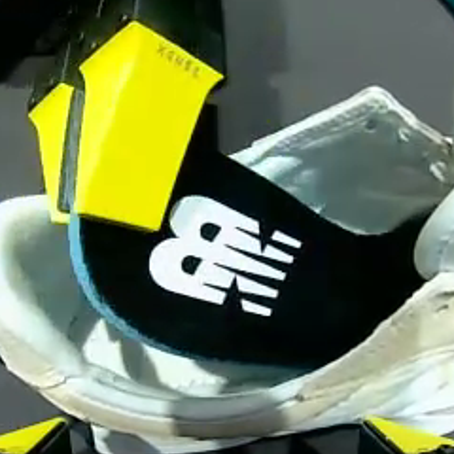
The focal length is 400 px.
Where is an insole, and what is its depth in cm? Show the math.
Location: (246, 280)
Edges: (215, 359), (268, 181)
Apparent span = sqrt((268 - 215)**2 + (359 - 181)**2) = 186 px
Physical span ~ 5.2 cm
Depth = focal length * physical span / apparent span = 400 * 5.2 / 186 = 11.2 cm
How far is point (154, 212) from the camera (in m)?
0.084
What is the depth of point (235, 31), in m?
0.302
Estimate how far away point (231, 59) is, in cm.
28.3
